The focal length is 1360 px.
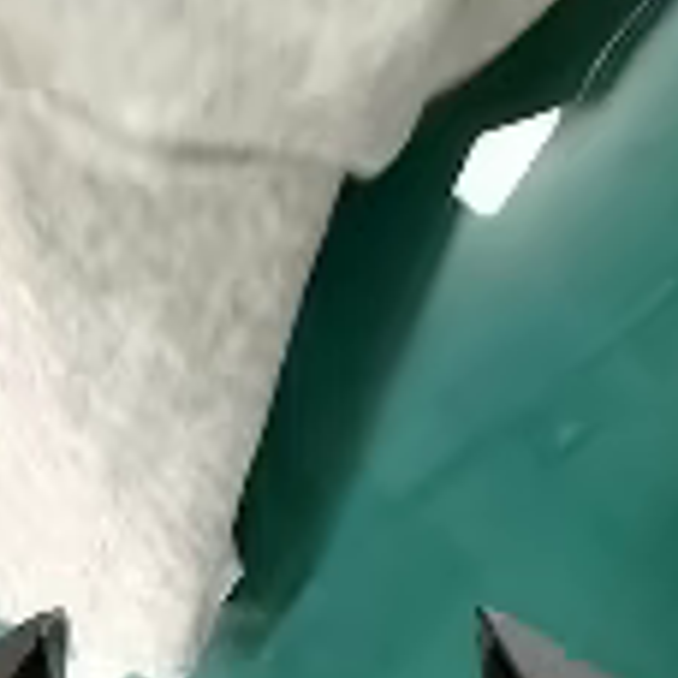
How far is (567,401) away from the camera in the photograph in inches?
9.79

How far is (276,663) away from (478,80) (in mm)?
134

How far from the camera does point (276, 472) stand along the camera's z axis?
28.5cm

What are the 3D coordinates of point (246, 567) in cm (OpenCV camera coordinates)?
(-2.0, 5.0, 29.5)

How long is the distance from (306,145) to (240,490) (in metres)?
0.072

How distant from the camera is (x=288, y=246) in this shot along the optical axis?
0.237 meters

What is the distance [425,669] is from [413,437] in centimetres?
5.0

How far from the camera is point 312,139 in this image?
0.226 meters

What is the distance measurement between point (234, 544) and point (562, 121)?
0.379 feet

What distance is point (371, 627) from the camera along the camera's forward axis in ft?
0.926

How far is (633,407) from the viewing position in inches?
9.56

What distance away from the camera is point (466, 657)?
0.273 m

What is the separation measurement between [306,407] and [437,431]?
29 millimetres

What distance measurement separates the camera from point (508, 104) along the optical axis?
9.45 inches

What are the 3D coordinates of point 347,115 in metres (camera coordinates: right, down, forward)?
(0.001, -0.035, 0.223)

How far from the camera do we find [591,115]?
234 mm

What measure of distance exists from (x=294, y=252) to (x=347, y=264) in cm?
2.7

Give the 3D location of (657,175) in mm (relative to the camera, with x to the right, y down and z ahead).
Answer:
(51, -26, 231)
